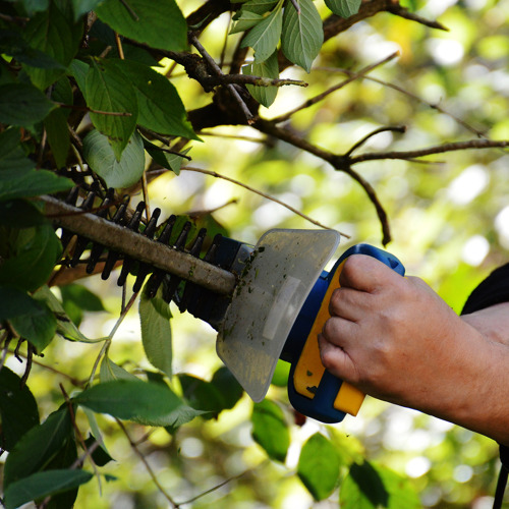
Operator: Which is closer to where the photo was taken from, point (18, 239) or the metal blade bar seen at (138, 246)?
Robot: point (18, 239)
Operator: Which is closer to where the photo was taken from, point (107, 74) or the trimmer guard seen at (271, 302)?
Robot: point (107, 74)
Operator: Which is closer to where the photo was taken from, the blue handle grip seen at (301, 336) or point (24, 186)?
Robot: point (24, 186)
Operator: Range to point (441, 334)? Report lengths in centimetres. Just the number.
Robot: 115.8
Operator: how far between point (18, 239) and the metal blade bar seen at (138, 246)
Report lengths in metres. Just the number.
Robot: 0.194
